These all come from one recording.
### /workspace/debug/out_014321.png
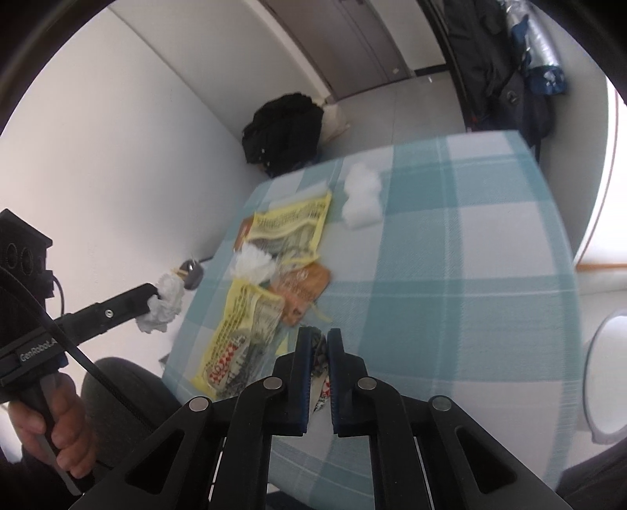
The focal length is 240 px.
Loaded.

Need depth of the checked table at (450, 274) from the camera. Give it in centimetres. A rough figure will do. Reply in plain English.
It's roughly 16 cm from the lens.
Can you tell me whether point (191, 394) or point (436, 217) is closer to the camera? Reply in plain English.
That's point (436, 217).
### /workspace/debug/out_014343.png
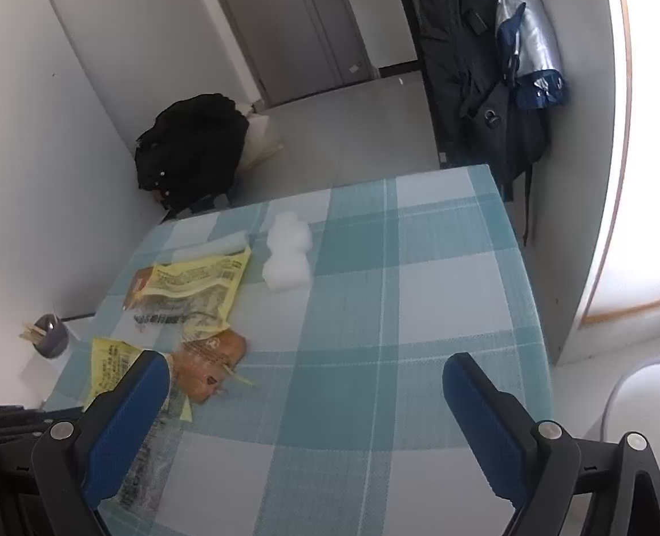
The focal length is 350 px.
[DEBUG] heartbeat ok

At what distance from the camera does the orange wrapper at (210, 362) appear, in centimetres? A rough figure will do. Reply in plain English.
26 cm, roughly.
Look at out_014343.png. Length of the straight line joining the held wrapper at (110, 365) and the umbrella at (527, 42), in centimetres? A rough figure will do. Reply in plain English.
Roughly 53 cm in a straight line.
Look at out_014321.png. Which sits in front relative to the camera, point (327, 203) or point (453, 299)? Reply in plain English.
Point (453, 299) sits closer.
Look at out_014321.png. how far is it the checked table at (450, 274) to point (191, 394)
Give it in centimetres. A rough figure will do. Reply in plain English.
Roughly 30 cm.
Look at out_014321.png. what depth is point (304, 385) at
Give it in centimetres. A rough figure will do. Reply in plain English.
It's about 8 cm away.
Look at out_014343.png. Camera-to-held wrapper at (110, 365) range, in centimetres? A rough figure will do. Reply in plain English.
Depth: 23 cm.
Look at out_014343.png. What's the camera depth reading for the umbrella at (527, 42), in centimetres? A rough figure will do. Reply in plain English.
That's 30 cm.
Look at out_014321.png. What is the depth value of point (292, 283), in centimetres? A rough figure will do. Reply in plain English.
24 cm from the camera.
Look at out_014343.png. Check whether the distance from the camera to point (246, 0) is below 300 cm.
Yes
